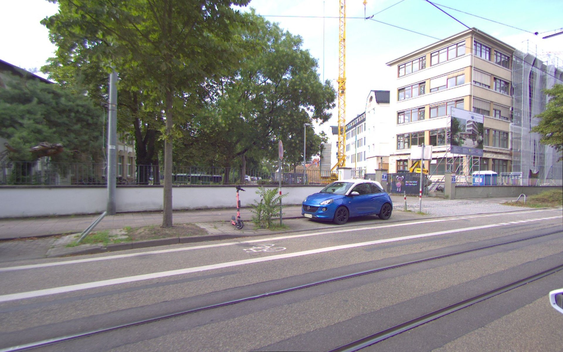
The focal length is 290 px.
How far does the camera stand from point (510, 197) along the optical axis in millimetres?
22537

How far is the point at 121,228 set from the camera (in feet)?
25.1

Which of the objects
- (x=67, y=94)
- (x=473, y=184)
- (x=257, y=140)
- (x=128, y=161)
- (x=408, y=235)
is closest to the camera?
(x=408, y=235)

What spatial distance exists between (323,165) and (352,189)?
1392 inches

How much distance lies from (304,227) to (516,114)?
51.3 metres

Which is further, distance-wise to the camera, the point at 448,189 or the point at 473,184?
the point at 473,184

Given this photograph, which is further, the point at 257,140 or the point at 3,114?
the point at 257,140

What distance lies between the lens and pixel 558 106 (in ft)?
74.0

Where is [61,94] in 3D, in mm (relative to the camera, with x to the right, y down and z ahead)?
(-11273, -4076, 14662)

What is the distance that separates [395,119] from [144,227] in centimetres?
4934

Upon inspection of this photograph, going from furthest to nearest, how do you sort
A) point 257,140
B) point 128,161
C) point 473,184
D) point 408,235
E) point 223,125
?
1. point 128,161
2. point 473,184
3. point 257,140
4. point 223,125
5. point 408,235

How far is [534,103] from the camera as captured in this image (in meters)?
47.1

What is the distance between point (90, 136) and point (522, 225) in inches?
744

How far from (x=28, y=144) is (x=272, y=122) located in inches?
573

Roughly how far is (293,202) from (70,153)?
11.4m

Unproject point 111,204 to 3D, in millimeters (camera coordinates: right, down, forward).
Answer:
(-6078, 877, 10206)

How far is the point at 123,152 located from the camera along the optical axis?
1306 inches

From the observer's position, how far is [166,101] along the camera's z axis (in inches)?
298

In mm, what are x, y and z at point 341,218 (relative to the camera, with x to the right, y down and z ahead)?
(1967, 1317, 9807)

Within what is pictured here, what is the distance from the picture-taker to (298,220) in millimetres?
9812

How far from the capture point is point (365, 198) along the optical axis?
10492 mm

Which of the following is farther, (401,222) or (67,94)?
(67,94)

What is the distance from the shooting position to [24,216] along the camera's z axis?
9.18m
